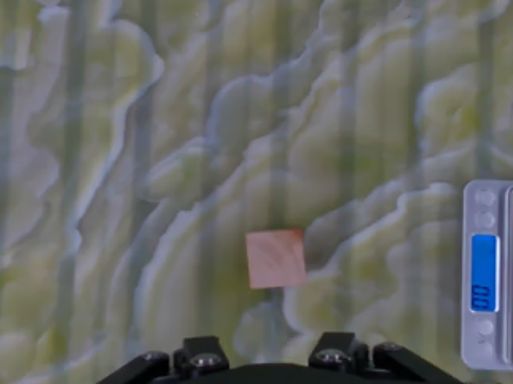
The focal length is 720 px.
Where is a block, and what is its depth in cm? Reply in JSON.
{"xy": [276, 263], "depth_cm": 38.8}
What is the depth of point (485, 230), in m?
0.411
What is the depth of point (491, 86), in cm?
42.7
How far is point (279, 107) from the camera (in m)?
0.425
